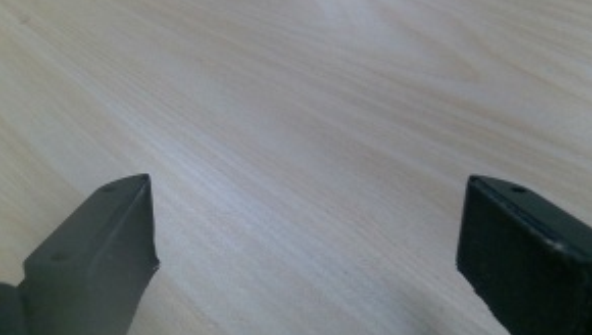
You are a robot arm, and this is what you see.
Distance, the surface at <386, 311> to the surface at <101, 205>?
approx. 8.7 cm

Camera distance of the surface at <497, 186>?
approx. 9.2 cm

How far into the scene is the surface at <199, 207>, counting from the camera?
approx. 15.4 cm

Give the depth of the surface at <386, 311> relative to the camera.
approx. 13.0 cm

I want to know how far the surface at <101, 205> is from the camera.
approx. 8.2 cm

